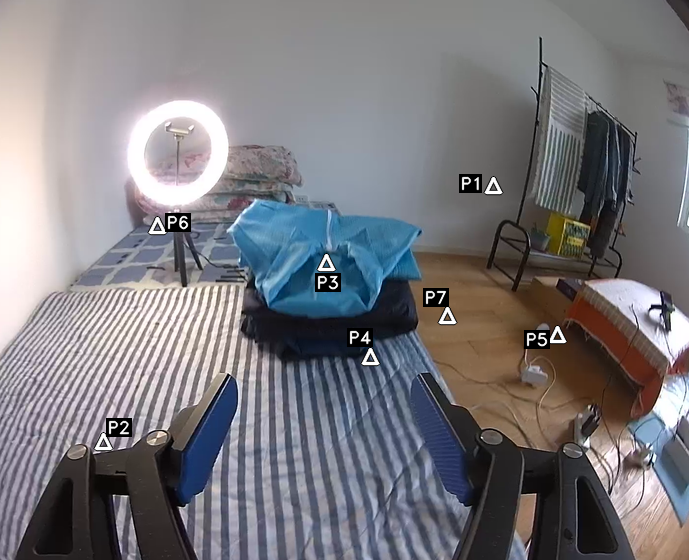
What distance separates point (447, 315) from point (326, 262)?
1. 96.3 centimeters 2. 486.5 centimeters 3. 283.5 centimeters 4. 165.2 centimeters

1

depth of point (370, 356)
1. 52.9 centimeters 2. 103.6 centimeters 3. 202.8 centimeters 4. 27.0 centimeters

1

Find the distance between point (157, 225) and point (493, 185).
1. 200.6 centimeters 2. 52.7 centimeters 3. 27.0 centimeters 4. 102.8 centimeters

1

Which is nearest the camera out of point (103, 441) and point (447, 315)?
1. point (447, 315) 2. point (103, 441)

2

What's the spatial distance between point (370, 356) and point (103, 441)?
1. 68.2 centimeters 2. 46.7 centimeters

2

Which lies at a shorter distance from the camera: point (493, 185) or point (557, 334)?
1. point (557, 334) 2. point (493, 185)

1

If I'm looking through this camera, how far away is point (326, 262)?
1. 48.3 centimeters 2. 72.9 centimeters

1

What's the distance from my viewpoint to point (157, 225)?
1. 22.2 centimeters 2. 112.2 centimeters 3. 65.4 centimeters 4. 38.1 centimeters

2

